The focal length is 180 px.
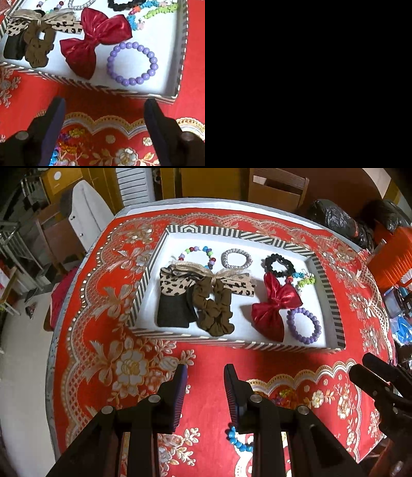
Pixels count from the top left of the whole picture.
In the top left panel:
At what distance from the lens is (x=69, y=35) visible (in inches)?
11.34

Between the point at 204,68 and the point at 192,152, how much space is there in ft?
0.592

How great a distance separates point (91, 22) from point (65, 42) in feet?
0.165

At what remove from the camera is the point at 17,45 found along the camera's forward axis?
280 mm

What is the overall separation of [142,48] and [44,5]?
0.240m

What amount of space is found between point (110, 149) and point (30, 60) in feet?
0.598

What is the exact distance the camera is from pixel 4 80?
292 millimetres

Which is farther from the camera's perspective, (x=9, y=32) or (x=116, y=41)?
(x=9, y=32)

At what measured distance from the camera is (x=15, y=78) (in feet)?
0.941

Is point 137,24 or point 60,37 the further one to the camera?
point 60,37

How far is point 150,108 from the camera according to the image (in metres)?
0.109

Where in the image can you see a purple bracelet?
(132, 64)

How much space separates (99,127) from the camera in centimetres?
22.2

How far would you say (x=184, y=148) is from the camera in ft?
0.245

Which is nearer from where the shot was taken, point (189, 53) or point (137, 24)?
point (189, 53)

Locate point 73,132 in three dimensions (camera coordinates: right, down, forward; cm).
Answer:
(-3.8, 6.6, 22.7)

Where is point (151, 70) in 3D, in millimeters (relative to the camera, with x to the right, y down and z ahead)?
(64, -16, 226)

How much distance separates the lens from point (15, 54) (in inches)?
10.98
